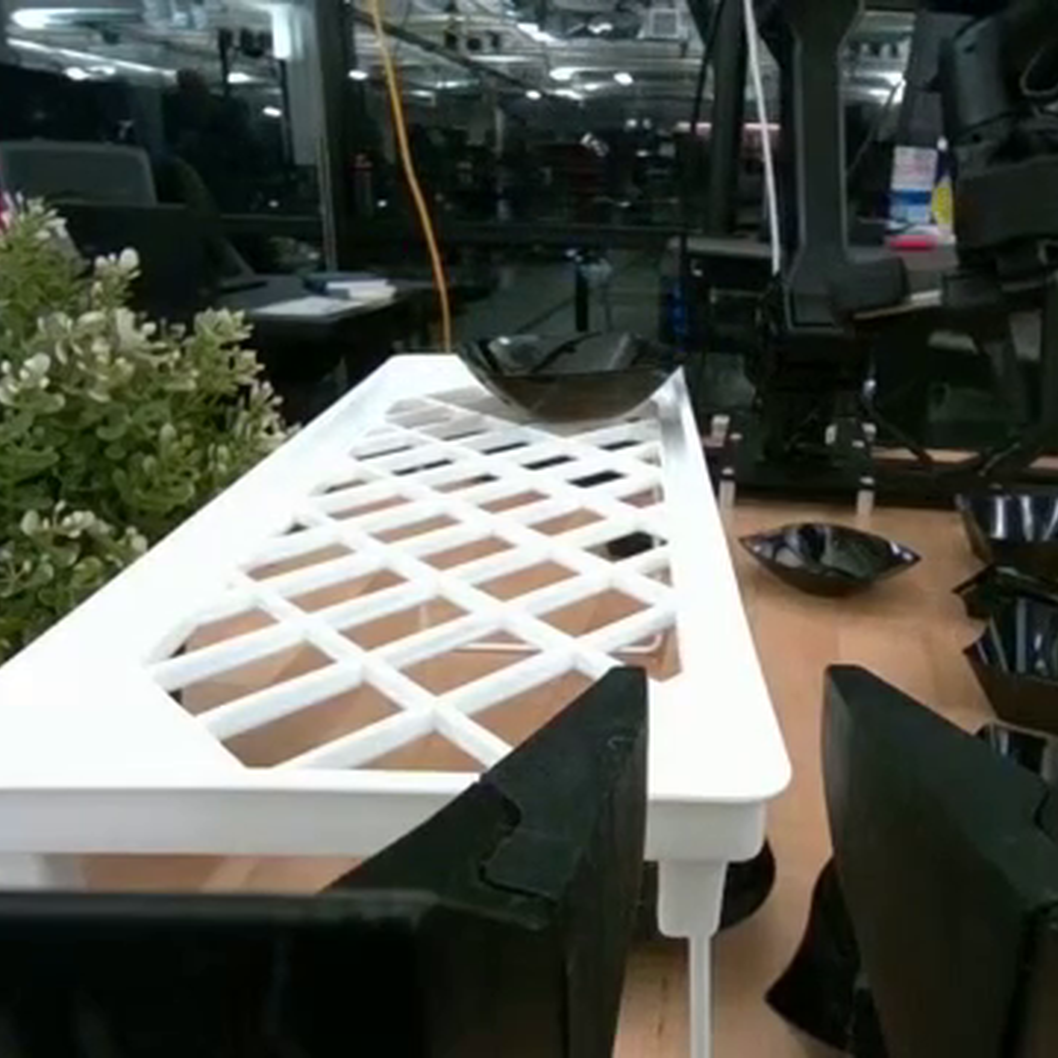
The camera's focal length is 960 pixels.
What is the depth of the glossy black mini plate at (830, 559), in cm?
61.6
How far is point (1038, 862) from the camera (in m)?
0.06
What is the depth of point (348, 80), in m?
2.88
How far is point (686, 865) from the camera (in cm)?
14.6
